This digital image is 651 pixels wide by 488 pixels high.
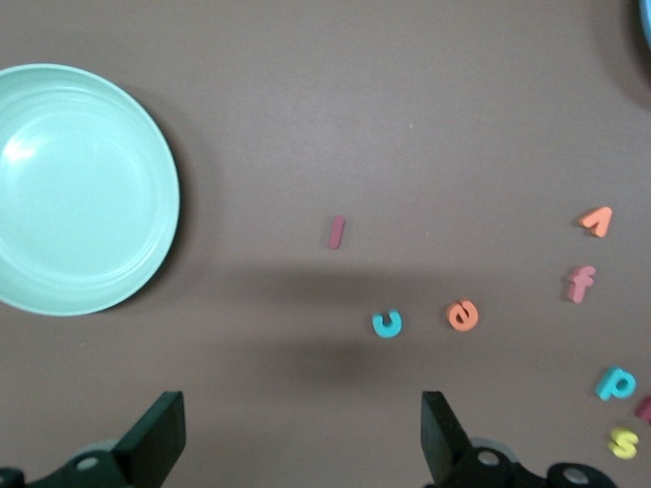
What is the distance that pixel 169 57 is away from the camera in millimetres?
332

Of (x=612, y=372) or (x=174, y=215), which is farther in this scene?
(x=612, y=372)

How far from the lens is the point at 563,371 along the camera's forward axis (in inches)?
14.11

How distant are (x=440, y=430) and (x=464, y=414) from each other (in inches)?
10.90

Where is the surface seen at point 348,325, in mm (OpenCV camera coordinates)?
(20, 72, 355)

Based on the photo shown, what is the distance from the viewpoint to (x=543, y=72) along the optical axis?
1.088ft

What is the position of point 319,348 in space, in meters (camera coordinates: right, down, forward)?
(-0.005, 0.094, 0.357)

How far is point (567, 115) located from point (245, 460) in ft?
1.371

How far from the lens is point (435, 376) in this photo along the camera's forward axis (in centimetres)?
35.9

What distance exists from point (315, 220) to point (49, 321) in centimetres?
25.3

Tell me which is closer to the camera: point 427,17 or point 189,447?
point 427,17

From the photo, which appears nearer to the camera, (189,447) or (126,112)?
(126,112)

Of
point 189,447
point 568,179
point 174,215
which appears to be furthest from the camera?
point 189,447

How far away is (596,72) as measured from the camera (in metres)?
0.331

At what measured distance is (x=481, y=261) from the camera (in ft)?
1.144

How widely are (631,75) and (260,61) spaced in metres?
0.310

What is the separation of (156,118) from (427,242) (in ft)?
0.830

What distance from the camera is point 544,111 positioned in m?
0.335

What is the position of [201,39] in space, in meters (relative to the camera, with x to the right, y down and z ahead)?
(-0.102, -0.168, 0.330)

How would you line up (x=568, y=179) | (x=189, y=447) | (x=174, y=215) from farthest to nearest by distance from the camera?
1. (x=189, y=447)
2. (x=568, y=179)
3. (x=174, y=215)

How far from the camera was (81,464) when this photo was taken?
0.334 feet

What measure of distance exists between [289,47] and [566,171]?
0.257 m

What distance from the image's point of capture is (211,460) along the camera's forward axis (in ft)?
1.206
